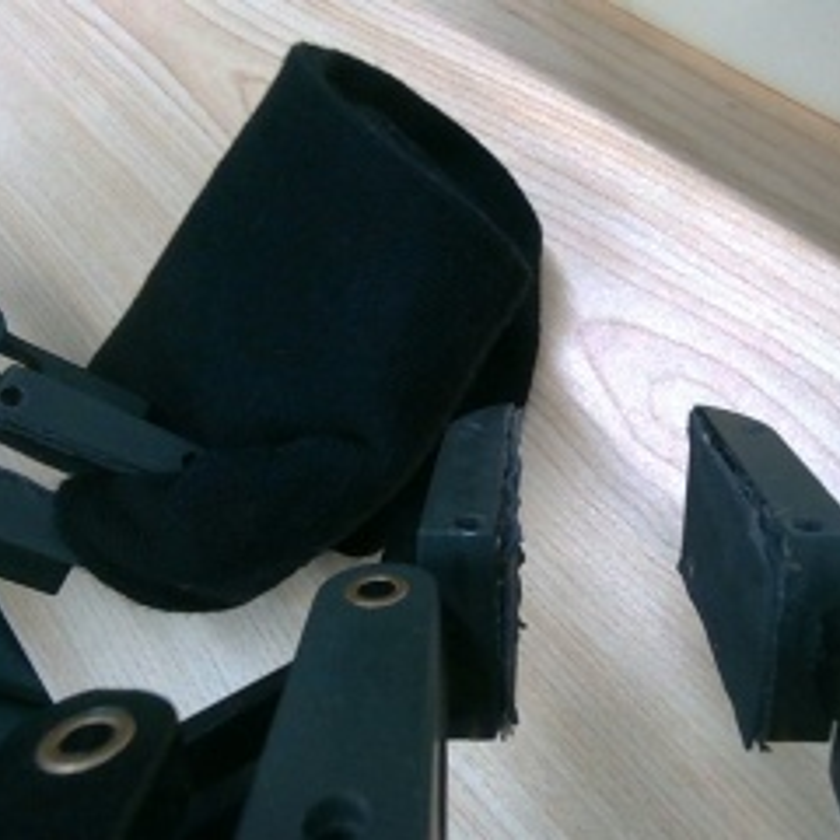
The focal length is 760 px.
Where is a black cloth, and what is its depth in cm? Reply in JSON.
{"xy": [330, 323], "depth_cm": 11.7}
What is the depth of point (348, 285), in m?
0.116
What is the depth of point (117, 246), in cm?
19.6
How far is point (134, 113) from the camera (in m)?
0.213
